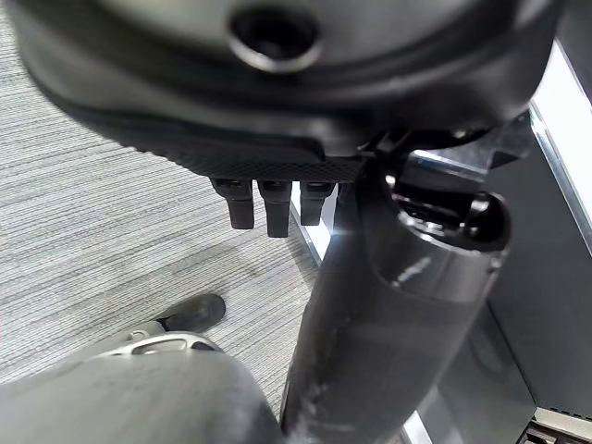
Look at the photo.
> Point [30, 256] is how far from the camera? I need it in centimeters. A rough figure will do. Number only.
47
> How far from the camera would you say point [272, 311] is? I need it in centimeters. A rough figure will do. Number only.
62
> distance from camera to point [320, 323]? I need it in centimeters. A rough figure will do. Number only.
9
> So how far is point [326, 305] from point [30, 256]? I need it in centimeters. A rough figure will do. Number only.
62
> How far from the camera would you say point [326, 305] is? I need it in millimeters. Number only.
83
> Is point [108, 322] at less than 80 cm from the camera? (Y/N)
Y
